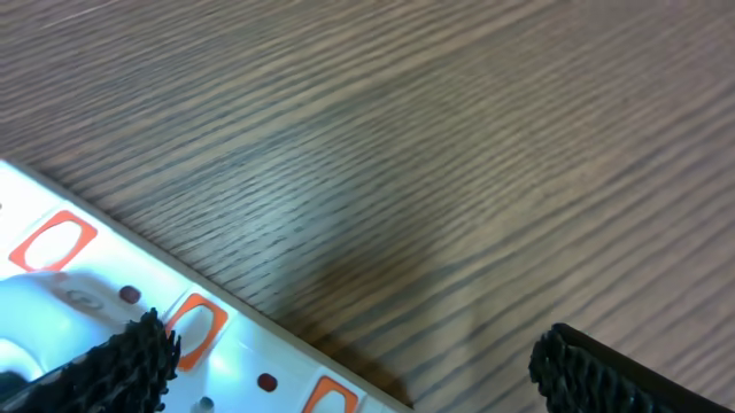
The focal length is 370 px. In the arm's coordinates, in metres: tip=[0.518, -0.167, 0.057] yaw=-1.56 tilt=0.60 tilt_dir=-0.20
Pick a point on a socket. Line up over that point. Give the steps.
Socket: pixel (246, 358)
Going straight down, the gripper lands at: (344, 311)
Offset right in the picture ≈ -0.034 m
Offset up in the picture ≈ -0.012 m
Picture right, in the arm's axes = (cos(yaw), sin(yaw)) = (cos(-1.56), sin(-1.56)) = (0.011, -1.000)
Picture up, in the arm's axes = (-sin(yaw), cos(yaw)) = (1.000, 0.011)
Move = offset right * picture right + offset up * picture up = -0.034 * (0.011, -1.000) + (-0.012) * (1.000, 0.011) = (-0.012, 0.034) m
Target = tip + move = (0.518, -0.167) + (-0.012, 0.034) = (0.506, -0.133) m
Length of the move = sqrt((-0.012)^2 + 0.034^2) = 0.036 m
Lined up before the move (within 0.02 m)? 0.036 >= 0.02, so no
